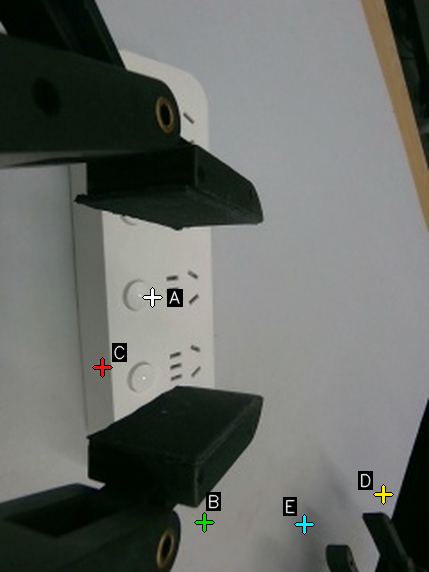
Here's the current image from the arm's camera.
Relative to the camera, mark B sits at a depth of 28.1 centimeters.
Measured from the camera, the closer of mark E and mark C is mark C.
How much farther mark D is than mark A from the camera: 31.5 centimeters.
